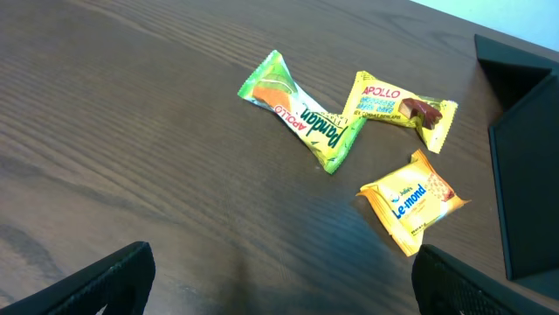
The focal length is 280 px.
How far laterally do the gripper fingers have to travel to be aligned with the yellow packet at [412, 197]?
[A] 4.0 in to the left
[B] 4.0 in to the right
[B] 4.0 in to the right

How far the fingers are from the green packet at [327, 130]?
[A] 12.4 in
[B] 6.3 in
[B] 6.3 in

2 in forward along the gripper axis — would that still leave it short of the yellow packet at [412, 197]?
[A] No
[B] Yes
[B] Yes

